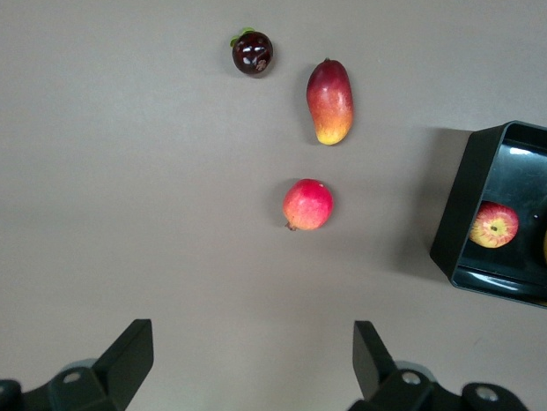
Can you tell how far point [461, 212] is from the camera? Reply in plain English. Roughly 20.1 in from the viewpoint.
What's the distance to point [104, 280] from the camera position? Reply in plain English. I'd say 24.4 in.
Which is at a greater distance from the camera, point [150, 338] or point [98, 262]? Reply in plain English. Point [98, 262] is deeper.
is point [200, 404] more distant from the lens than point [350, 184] yes
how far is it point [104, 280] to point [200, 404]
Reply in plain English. It comes to 12.1 in.
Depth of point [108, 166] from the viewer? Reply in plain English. Roughly 22.8 in.
